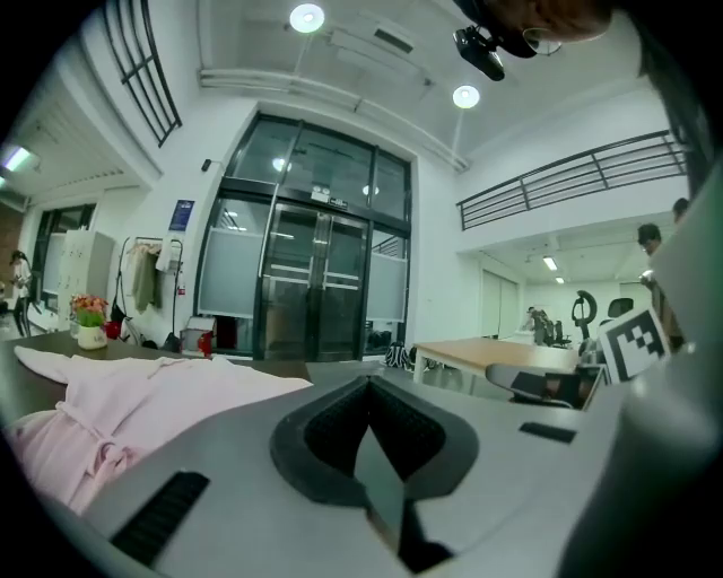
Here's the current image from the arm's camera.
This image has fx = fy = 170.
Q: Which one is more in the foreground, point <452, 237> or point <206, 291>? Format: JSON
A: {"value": "point <206, 291>"}
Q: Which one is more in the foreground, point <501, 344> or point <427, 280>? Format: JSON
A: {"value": "point <501, 344>"}
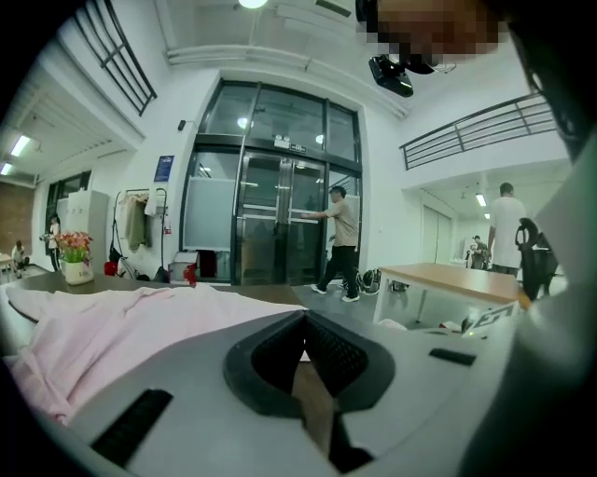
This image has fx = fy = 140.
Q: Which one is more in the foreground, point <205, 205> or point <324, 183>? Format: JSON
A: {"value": "point <205, 205>"}
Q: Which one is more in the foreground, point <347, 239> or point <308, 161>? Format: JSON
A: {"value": "point <347, 239>"}
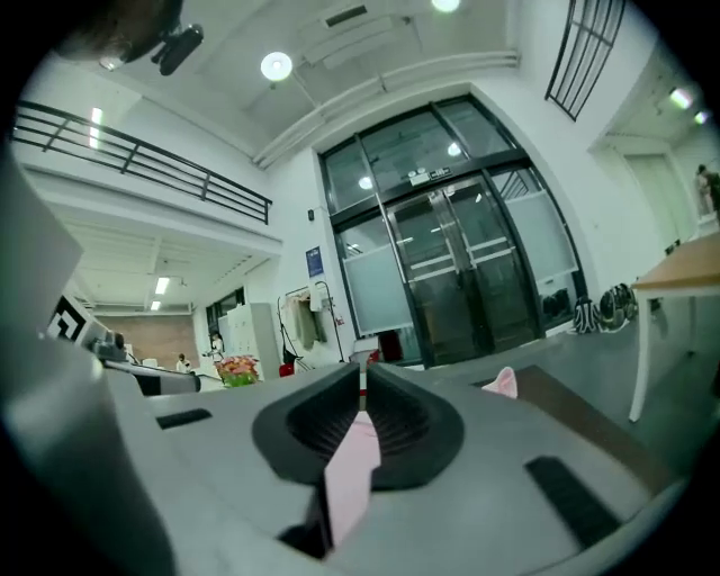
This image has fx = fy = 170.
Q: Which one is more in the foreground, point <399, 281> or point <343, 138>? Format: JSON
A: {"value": "point <399, 281>"}
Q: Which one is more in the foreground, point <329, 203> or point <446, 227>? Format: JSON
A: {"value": "point <446, 227>"}
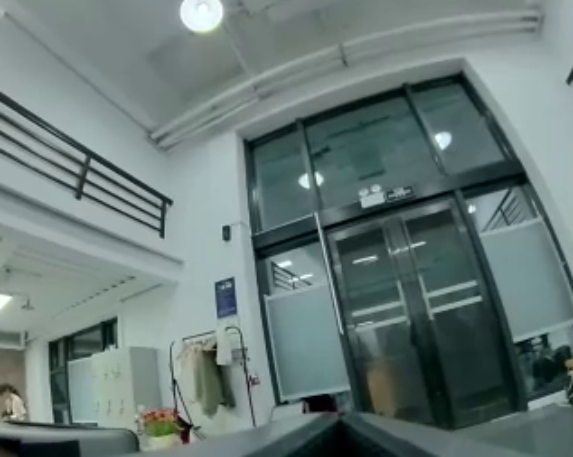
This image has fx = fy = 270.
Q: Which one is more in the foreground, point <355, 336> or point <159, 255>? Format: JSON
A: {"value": "point <355, 336>"}
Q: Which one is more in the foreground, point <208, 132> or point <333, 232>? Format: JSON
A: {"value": "point <333, 232>"}
